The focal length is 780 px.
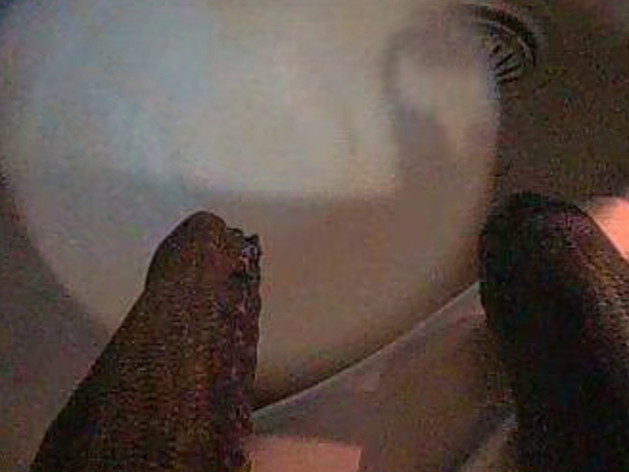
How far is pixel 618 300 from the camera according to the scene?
2.93 inches

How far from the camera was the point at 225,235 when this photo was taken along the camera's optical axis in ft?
0.314

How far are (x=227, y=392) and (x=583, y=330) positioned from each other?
0.111 ft

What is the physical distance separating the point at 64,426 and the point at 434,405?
5.1 cm

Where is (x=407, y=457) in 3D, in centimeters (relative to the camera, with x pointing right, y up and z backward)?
(1.1, -2.7, -9.7)

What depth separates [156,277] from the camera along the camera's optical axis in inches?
3.50

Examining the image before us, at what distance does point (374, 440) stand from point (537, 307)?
0.030m

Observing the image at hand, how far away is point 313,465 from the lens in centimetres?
10.0

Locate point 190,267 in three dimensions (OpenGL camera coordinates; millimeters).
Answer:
(-14, -3, -86)

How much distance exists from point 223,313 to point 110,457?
0.067 ft

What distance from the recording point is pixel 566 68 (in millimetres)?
441

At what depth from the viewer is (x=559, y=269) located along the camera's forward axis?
0.270 ft

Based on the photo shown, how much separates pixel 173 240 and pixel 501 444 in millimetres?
47

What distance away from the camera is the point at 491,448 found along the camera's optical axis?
9.4 cm

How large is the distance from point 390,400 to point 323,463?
0.013 meters

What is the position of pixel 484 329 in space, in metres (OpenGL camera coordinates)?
(0.024, -0.013, -0.110)

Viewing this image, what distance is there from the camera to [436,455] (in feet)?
0.316

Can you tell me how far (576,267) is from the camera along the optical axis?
0.081 metres
